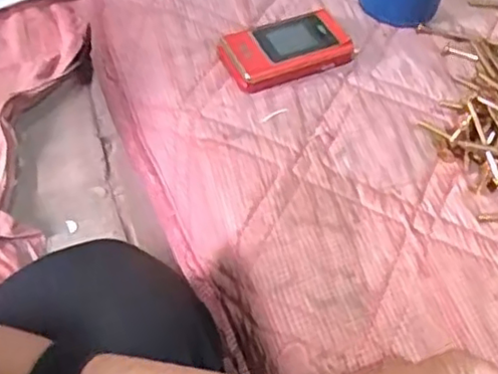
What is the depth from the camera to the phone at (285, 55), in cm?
53.4
